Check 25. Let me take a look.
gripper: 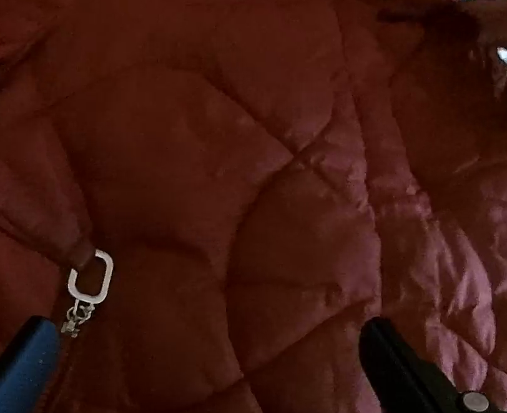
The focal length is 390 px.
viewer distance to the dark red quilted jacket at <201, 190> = 16.6 cm
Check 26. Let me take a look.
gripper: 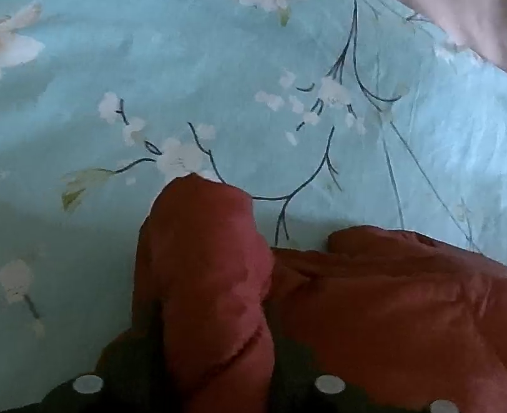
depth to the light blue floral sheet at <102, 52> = 19.0 cm
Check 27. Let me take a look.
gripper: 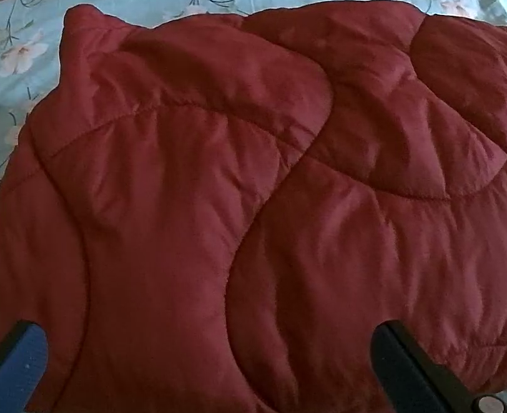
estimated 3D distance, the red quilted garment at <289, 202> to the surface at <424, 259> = 6.8 cm
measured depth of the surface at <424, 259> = 16.2 cm
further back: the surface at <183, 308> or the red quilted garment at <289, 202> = The red quilted garment at <289, 202>
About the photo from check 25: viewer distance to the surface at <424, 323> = 18.6 cm
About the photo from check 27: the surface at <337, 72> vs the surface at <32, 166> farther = The surface at <337, 72>
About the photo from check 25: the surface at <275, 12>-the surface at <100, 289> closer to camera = The surface at <100, 289>
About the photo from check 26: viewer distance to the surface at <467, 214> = 28.9 cm
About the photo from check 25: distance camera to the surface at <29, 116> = 15.7 cm
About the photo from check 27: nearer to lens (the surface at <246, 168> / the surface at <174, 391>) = The surface at <174, 391>
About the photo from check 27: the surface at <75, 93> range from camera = 20.9 cm
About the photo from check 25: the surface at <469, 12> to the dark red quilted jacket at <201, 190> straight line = 34.6 cm
